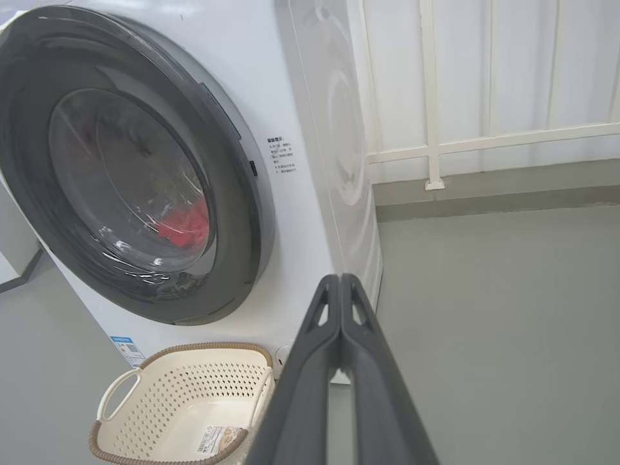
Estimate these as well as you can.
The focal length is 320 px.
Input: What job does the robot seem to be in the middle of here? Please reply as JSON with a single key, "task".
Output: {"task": "doing laundry"}
Input: Let me know the depth of pixel <161, 258>. Roughly is fine. Answer in a sentence.
Output: The distance from the camera to pixel <161, 258> is 24 inches.
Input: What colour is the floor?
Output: The floor is grey.
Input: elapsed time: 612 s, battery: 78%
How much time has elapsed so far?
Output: The elapsed time is 612 seconds.
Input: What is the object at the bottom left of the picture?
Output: It is a cream-coloured basket with holes in its sides and a brown rim.
Input: From where the camera is, is the machine at <305, 194> the more distant one compared to the white railing at <530, 137>? (yes/no)
Output: no
Input: Estimate the camera's range to pixel <86, 202>. Roughly is fine. Answer in a sentence.
Output: The depth of pixel <86, 202> is 23 inches.
Input: please estimate depth for pixel <134, 53>
Roughly is fine. Answer in a sentence.
Output: The distance between the camera and pixel <134, 53> comes out to 14 inches.
